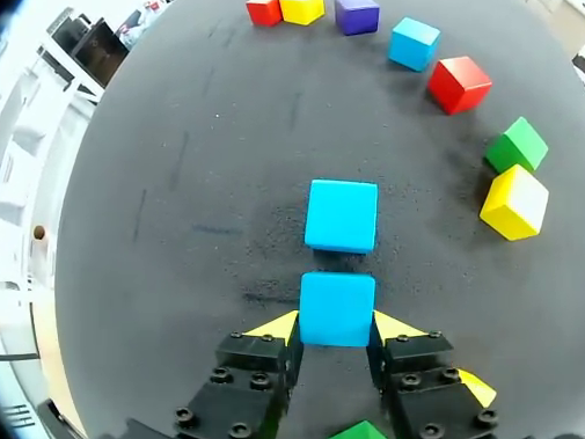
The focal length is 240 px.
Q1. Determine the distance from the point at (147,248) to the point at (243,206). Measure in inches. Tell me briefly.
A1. A string stretched from the point at (147,248) to the point at (243,206) would measure 3.3 in.

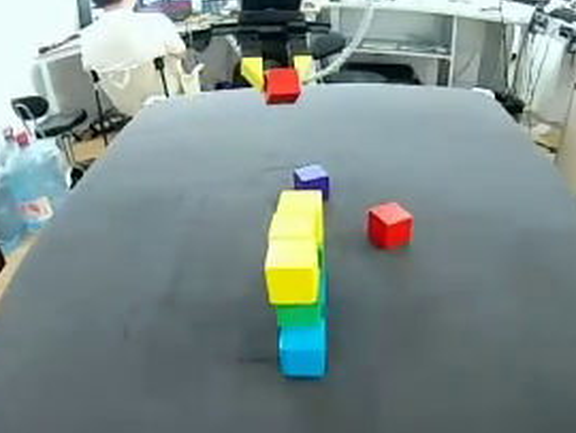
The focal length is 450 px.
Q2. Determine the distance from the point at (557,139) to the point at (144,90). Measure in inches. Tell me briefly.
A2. A string stretched from the point at (557,139) to the point at (144,90) would measure 87.3 in.

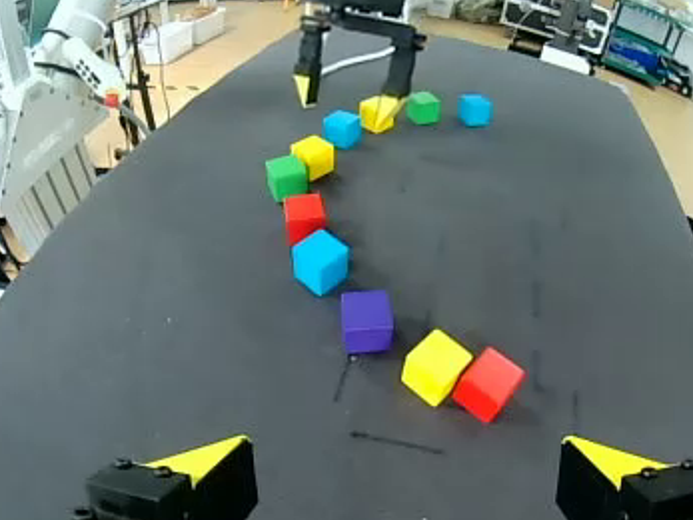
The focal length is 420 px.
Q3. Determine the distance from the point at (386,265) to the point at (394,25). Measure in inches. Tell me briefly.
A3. A string stretched from the point at (386,265) to the point at (394,25) would measure 9.2 in.

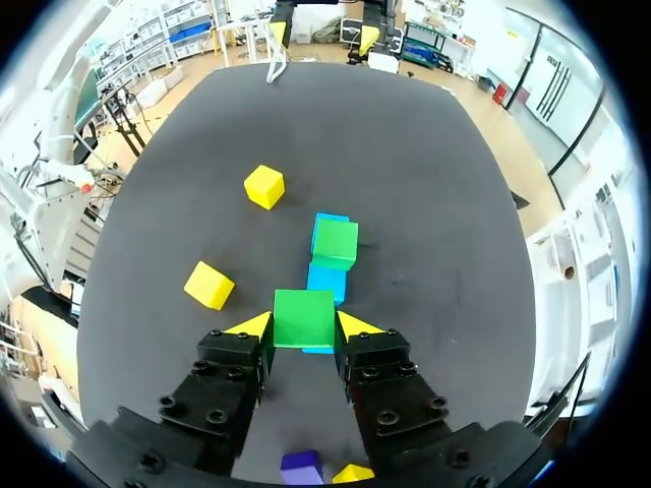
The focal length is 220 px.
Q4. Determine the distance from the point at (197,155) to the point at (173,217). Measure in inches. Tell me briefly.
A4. A string stretched from the point at (197,155) to the point at (173,217) would measure 4.2 in.

